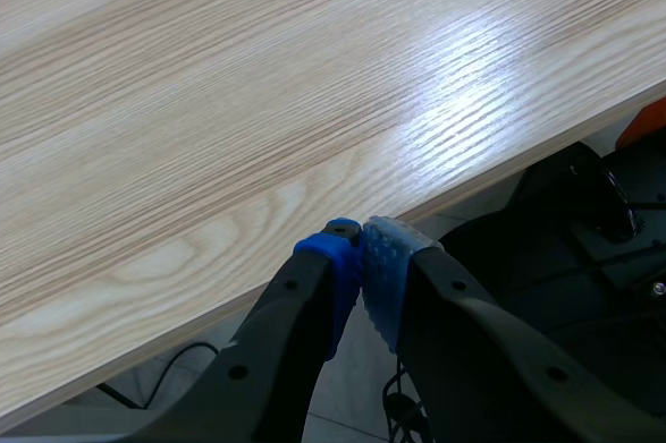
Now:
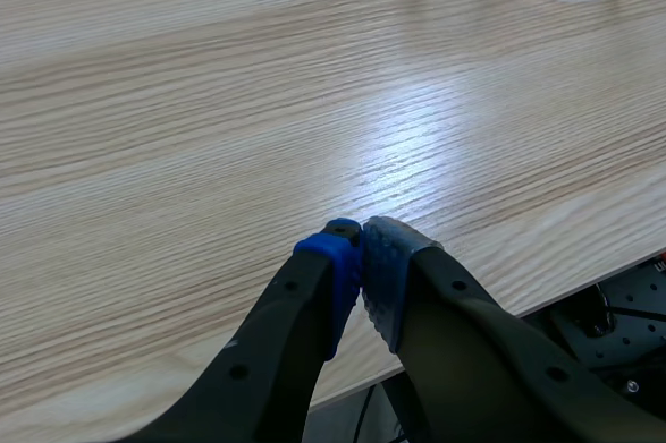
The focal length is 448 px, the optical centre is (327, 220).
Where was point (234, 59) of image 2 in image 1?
[165, 13]
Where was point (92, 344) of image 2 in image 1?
[50, 273]
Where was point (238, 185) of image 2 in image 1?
[166, 125]
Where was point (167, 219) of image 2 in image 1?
[107, 164]
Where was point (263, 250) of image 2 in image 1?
[185, 178]
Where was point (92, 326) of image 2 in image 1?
[50, 259]
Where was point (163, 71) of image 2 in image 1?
[105, 37]
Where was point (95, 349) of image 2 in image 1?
[52, 276]
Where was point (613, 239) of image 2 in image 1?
[532, 114]
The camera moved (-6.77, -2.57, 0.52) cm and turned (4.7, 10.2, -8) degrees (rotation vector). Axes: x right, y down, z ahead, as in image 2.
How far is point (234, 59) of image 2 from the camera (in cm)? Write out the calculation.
In image 1: (165, 13)
Lens distortion: small
With the camera's turn undone = (165, 13) rotated by (-4.7, -10.2, 8) degrees = (106, 15)
Shift in x = 106 - 234 = -128 px
Pixels from centre = 106 - 327 = -221 px
Depth = (focal length * move right - pixels from centre * move ahead) / shift = (448 * (-6.77) - (-221) * 0.52) / (-128) = (-3032.96 - (-114.92)) / (-128) = -2918.04 / (-128) = 22.8 cm
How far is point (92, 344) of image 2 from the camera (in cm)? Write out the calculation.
In image 1: (50, 273)
Lens distortion: small
With the camera's turn undone = (50, 273) rotated by (-4.7, -10.2, 8) degrees = (-88, 270)
Shift in x = -88 - 92 = -180 px
Pixels from centre = -88 - 327 = -415 px
Depth = (focal length * move right - pixels from centre * move ahead) / shift = (448 * (-6.77) - (-415) * 0.52) / (-180) = (-3032.96 - (-215.8)) / (-180) = -2817.16 / (-180) = 15.7 cm
